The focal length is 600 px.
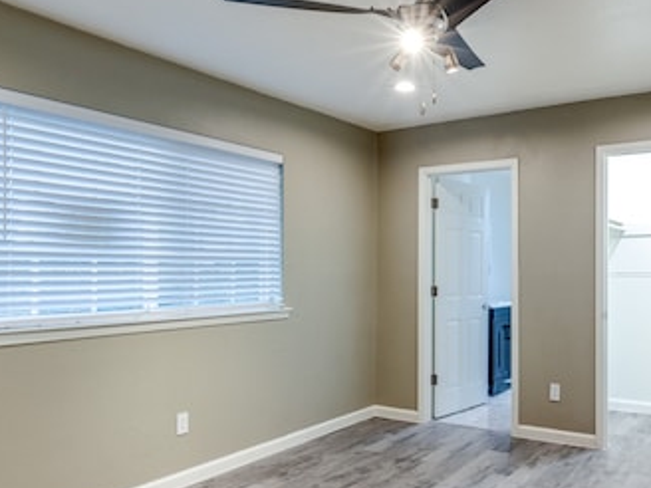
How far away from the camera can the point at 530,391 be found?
4.18 metres

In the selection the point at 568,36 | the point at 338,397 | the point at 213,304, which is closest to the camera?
the point at 568,36

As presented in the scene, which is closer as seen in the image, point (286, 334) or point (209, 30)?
point (209, 30)

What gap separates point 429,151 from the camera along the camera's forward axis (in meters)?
4.86

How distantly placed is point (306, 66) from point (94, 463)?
2442 millimetres

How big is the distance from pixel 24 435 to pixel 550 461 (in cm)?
292

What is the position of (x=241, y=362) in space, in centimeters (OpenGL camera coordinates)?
(-52, -77, -399)

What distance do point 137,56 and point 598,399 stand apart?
3568mm

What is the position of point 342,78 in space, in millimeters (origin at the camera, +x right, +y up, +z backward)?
(129, 1034, -3828)

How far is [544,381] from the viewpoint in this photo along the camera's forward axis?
162 inches

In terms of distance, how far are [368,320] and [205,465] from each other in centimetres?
184

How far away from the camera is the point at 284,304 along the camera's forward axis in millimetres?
4324

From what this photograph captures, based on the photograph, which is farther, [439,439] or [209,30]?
[439,439]

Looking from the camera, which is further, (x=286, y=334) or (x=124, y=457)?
(x=286, y=334)

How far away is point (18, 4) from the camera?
9.97ft

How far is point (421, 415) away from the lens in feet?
15.7

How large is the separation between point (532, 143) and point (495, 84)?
0.74m

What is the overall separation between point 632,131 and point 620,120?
12 cm

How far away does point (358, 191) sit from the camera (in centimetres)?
500

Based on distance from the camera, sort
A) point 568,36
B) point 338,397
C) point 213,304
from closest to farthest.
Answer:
point 568,36, point 213,304, point 338,397

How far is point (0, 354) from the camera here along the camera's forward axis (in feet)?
9.64

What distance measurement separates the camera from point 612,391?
4.80m

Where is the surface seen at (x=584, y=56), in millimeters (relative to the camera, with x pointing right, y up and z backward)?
(1452, 1053, -3187)
